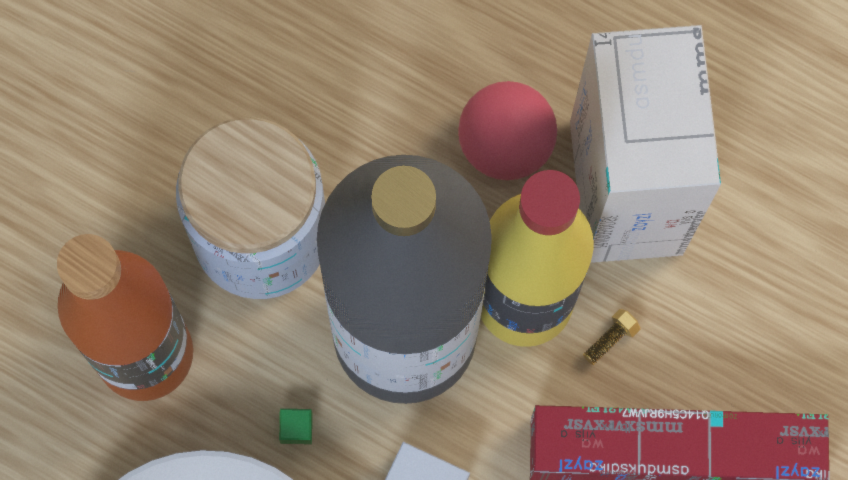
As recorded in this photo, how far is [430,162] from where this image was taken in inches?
40.69

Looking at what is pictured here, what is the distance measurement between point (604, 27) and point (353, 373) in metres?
0.281

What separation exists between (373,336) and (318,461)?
0.194m

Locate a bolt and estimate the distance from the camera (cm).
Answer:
(613,335), 124.6 cm

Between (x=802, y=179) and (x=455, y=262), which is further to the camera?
(x=802, y=179)

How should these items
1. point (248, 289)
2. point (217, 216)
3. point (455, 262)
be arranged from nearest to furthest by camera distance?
point (455, 262), point (217, 216), point (248, 289)

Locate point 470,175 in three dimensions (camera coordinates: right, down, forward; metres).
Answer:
(0.029, -0.040, 1.283)

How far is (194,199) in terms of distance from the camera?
1.152 m

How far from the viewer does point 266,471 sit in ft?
3.908

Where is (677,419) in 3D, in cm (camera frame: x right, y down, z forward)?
(14.8, 10.5, 119.8)

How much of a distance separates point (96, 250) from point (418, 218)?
180 mm

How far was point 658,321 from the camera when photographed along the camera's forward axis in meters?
1.260

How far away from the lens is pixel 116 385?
1.203m

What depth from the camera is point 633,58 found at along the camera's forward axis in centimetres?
113.1

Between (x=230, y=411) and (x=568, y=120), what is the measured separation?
0.279 metres

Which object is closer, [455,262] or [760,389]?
[455,262]

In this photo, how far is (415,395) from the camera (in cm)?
122.2

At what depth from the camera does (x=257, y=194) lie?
1153 mm

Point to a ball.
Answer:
(507, 130)
